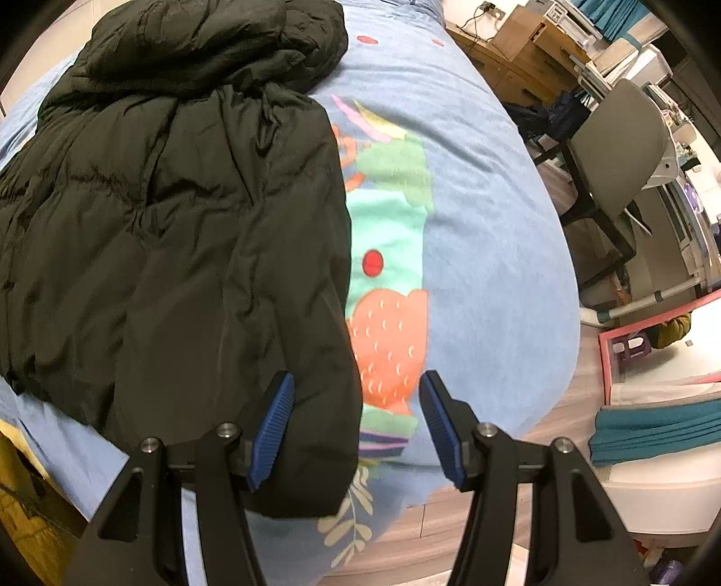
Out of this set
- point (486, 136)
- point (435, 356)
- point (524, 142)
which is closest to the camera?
point (435, 356)

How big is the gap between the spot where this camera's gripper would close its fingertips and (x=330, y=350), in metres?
0.021

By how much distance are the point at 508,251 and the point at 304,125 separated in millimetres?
231

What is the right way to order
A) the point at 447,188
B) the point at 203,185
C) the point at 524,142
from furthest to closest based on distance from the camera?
the point at 524,142 > the point at 447,188 > the point at 203,185

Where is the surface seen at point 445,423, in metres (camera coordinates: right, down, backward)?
(0.030, 0.039, -0.082)

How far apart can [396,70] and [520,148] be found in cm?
24.4

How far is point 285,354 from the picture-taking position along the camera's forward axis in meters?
0.139

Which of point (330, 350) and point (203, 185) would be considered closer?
point (330, 350)

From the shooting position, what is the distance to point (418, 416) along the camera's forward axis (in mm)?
207

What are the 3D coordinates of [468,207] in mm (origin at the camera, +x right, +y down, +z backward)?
(116, -100, -257)

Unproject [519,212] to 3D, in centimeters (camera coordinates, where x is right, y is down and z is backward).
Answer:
(20.3, -11.4, -28.6)

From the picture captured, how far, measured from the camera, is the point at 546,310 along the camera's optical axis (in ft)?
0.846

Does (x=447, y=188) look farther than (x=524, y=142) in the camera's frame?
No

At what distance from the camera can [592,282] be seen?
0.941m

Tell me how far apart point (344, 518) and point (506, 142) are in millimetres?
522

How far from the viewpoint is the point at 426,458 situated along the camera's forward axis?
219mm

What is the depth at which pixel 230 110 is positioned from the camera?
174 mm

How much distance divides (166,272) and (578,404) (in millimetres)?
1455

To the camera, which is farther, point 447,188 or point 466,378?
point 447,188

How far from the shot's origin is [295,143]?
0.165m

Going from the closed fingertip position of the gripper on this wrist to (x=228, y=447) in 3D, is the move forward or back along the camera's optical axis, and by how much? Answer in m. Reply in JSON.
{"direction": "back", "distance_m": 0.063}

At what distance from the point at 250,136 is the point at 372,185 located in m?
0.115

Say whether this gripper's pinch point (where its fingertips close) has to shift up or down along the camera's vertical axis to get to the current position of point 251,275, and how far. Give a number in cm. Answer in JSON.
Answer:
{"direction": "up", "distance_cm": 5.2}

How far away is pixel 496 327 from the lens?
9.12 inches

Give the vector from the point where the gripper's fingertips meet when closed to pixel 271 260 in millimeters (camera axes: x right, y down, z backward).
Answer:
(-48, -61, -20)

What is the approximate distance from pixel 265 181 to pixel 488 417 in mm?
265

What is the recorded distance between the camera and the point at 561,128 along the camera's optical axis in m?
1.011
